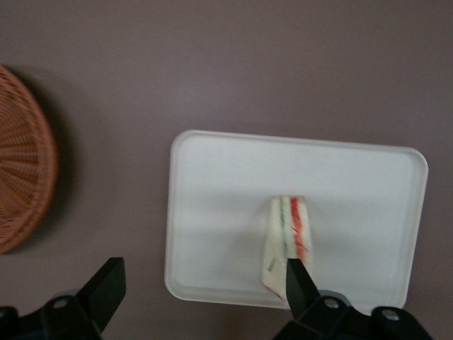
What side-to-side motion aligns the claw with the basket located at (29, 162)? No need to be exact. Left 28 cm.
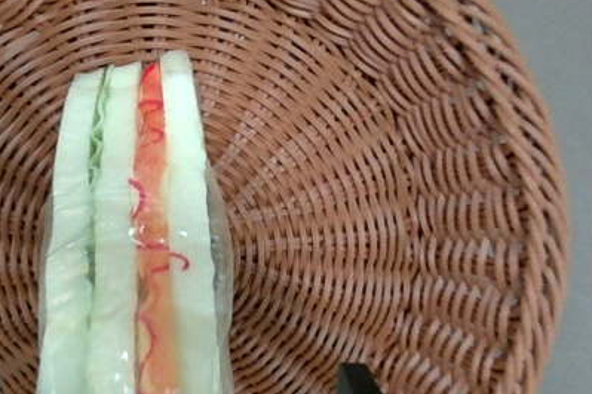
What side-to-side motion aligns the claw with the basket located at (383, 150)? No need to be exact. Right 8 cm.
